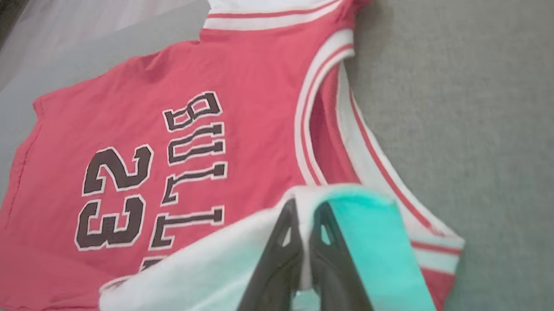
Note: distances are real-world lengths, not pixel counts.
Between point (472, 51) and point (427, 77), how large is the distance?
0.033 metres

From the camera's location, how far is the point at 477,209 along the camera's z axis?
0.149 m

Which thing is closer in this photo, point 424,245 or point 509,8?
point 424,245

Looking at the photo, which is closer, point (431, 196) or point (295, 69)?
point (431, 196)

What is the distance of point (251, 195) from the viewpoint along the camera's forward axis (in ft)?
0.659

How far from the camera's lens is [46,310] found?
0.188 metres

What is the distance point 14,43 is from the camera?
1848 mm

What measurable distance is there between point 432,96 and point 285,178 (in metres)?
0.106

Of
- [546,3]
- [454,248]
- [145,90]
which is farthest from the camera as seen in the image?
[145,90]

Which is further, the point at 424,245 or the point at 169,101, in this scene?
the point at 169,101

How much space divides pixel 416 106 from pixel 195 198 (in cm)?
16.3

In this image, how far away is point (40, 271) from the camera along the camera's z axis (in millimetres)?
218

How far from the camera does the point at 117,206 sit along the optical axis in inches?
10.19

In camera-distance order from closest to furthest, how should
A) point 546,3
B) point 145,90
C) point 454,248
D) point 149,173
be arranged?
point 454,248
point 546,3
point 149,173
point 145,90

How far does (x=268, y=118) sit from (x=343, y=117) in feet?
0.186

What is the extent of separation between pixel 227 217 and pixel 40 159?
267mm

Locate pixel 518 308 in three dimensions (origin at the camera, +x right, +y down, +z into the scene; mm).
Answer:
(115, 72, 126)

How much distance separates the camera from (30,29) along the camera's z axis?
1.833 m

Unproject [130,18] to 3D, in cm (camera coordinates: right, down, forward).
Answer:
(-59.4, -55.9, 132.0)

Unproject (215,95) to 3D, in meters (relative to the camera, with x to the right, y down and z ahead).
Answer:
(-0.049, -0.048, 0.256)

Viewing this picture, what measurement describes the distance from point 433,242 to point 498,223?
3.5 cm

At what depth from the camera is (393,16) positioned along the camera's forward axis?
22.9 centimetres

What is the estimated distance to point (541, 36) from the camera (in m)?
0.174
